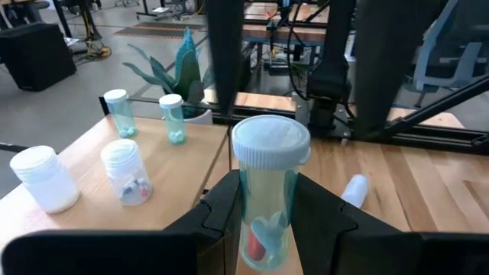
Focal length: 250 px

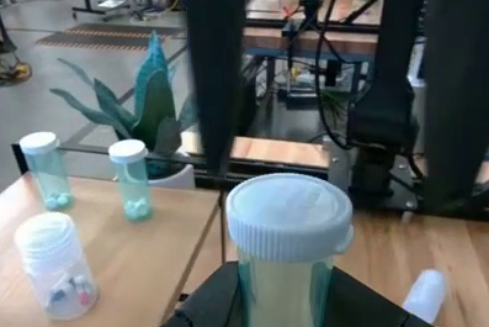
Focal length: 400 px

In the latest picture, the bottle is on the left.
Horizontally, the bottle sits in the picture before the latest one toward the left.
